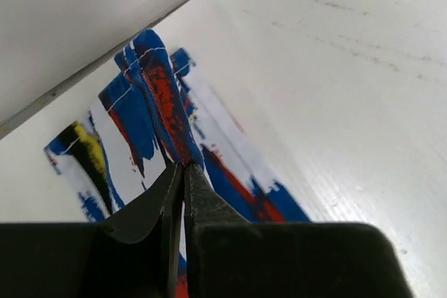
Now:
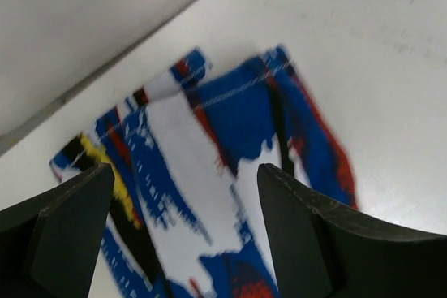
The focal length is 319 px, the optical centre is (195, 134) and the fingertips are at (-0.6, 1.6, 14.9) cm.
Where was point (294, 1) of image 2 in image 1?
[268, 9]
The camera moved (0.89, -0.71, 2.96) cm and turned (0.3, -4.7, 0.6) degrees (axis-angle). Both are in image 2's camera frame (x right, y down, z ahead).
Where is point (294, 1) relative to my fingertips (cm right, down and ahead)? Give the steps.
Match in image 1: (268, 9)
Lens distortion: small
Corrected for the turn = (268, 9) rotated by (-0.3, 4.7, -0.6) degrees = (295, 7)
Disparity in y = 7 - 1 = 6 px, too small to triangulate
Depth ≈ 22.8 cm
Right of the camera ≈ 7.2 cm
Down from the camera ≈ -9.6 cm
Offset = (right, down, depth) - fingertips = (7.2, -9.6, 22.8) - (-0.6, 1.6, 14.9) = (7.8, -11.2, 7.9) cm
If I closed now, would that point be between the fingertips? no
